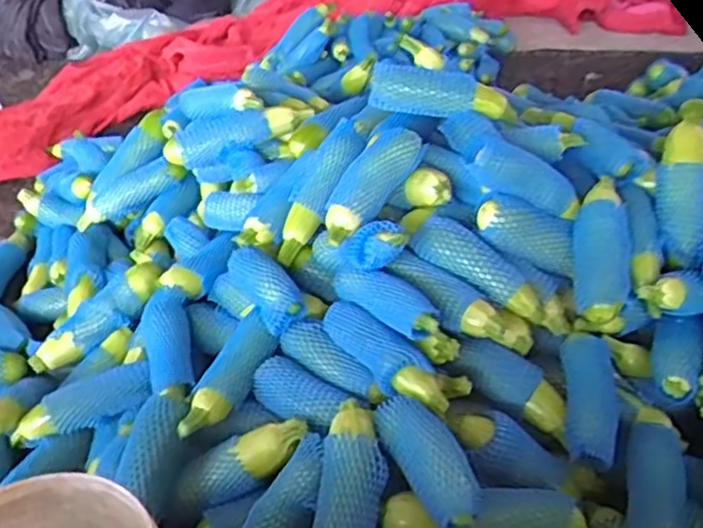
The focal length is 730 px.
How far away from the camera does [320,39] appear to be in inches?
80.50

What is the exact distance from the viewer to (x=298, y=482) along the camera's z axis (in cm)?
86.7

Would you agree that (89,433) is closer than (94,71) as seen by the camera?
Yes

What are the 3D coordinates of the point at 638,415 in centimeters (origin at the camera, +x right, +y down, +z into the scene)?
(37.2, 19.7, 95.1)

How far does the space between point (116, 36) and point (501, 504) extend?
7.846 feet

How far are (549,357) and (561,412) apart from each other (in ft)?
0.30

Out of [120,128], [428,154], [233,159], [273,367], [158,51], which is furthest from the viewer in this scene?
[158,51]

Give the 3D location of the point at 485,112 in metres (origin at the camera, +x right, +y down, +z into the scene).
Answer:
(0.210, -0.237, 1.148)

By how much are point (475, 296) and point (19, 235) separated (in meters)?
1.11

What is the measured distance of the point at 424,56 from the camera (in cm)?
121.0

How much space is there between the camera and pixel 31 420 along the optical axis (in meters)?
1.07

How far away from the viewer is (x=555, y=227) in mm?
1036

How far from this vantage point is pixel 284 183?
3.921 ft

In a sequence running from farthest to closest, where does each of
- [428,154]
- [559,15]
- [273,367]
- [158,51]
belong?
[559,15]
[158,51]
[428,154]
[273,367]

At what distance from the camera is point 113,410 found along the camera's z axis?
106.8cm

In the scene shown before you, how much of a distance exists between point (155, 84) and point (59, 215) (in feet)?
2.98

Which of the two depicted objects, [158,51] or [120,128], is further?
[158,51]

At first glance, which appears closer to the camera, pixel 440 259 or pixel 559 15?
pixel 440 259

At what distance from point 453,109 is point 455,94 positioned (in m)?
0.02

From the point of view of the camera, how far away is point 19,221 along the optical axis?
1567mm

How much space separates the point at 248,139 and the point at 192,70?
1.05m

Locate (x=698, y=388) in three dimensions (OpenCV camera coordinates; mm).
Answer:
(440, 158, 928)

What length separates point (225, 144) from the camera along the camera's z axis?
4.355 ft
